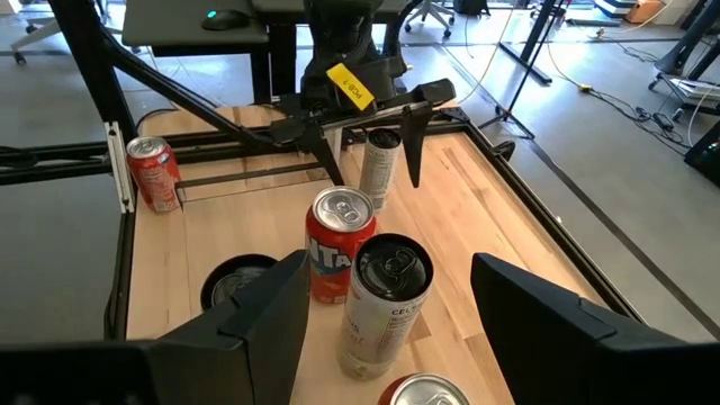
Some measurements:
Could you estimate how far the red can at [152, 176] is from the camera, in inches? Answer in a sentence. The camera is separated from the red can at [152, 176] by 22.1 in.
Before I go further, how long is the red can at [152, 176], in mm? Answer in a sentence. The real-world length of the red can at [152, 176] comes to approximately 128 mm.
